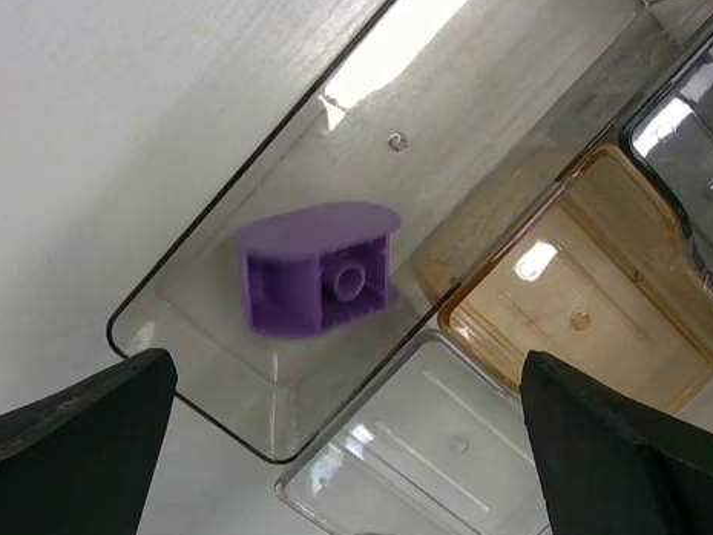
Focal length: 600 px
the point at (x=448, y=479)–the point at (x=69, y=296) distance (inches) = 7
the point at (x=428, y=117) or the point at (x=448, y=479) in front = point at (x=428, y=117)
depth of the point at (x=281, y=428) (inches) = 10
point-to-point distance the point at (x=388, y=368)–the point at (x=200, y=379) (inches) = 4
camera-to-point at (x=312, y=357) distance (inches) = 10
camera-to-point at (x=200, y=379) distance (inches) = 10
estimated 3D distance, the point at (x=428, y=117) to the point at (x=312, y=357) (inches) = 4
